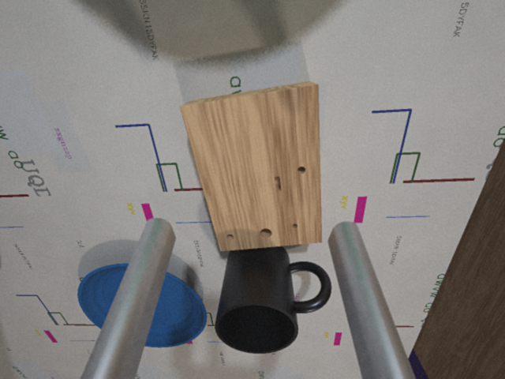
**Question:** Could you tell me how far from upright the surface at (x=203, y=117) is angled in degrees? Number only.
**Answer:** 90

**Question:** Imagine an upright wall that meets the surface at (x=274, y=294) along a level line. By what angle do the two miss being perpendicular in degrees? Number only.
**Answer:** 90

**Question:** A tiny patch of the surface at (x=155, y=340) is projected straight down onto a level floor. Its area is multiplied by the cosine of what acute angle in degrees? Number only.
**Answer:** 42

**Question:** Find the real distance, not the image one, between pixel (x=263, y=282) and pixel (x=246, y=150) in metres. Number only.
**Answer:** 0.115

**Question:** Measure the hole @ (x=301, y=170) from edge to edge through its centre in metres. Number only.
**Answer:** 0.006

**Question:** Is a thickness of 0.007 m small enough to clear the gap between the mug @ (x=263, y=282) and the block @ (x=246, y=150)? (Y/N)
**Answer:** Y.

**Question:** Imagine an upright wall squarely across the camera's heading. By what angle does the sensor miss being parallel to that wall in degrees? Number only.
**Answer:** 62

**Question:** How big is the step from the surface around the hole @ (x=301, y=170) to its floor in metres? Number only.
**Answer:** 0.007

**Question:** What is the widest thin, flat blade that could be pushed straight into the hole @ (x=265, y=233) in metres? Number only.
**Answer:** 0.011

